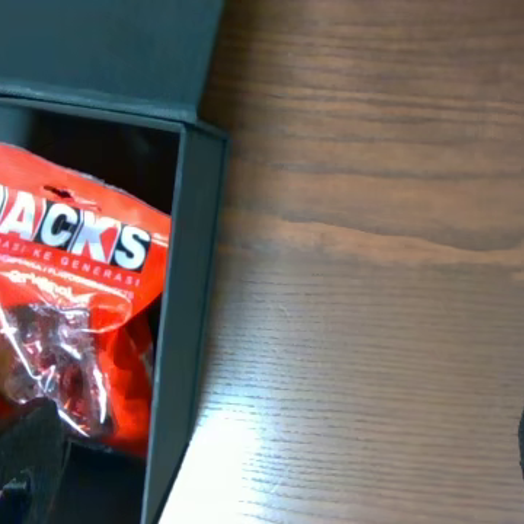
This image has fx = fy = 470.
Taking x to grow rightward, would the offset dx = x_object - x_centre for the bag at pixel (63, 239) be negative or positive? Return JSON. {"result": "negative"}
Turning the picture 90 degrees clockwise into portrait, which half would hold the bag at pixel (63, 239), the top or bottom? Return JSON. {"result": "top"}
